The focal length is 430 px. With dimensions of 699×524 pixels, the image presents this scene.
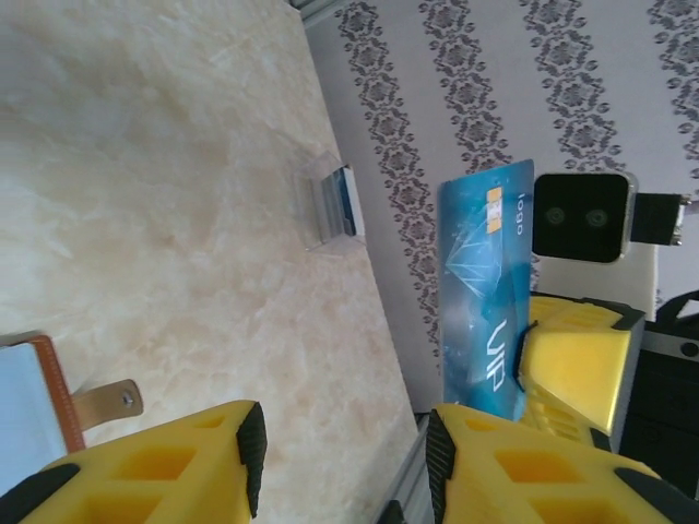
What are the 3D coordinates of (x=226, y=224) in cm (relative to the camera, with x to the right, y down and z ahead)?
(-11.0, -3.9, 41.0)

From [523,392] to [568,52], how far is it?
61.0 cm

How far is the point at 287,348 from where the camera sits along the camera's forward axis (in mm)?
445

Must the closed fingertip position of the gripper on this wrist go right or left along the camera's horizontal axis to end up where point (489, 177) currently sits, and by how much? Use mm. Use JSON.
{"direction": "right", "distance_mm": 34}

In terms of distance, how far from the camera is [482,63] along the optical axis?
0.63 m

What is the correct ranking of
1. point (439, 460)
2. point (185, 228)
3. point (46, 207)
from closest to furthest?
1. point (439, 460)
2. point (46, 207)
3. point (185, 228)

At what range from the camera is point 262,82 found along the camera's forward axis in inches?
20.82

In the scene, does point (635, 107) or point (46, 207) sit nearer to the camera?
point (46, 207)

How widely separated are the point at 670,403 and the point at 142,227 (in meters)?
0.33

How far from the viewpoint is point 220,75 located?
17.94 inches

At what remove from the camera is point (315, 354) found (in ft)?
1.59

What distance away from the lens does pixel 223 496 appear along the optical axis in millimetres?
68

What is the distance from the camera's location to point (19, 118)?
0.863ft

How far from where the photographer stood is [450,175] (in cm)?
67.7

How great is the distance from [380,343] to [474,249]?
1.834ft

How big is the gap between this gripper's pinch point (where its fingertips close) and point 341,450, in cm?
43.0

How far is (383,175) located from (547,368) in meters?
0.62

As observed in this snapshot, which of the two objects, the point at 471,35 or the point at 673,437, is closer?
the point at 673,437

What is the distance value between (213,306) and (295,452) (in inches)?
6.59

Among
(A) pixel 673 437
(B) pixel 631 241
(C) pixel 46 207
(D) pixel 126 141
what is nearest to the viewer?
(A) pixel 673 437

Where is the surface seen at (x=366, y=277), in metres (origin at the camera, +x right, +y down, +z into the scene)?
(0.037, 0.019, 0.658)

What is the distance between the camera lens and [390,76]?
2.282 ft

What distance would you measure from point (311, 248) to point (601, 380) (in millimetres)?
421

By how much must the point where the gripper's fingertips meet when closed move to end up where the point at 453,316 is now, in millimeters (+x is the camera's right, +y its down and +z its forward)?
(25, -22, 7)

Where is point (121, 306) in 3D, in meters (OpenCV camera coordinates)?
(-0.152, 0.028, 0.294)

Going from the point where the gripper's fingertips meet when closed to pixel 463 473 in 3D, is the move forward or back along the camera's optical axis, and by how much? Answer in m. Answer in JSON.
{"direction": "back", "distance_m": 0.022}
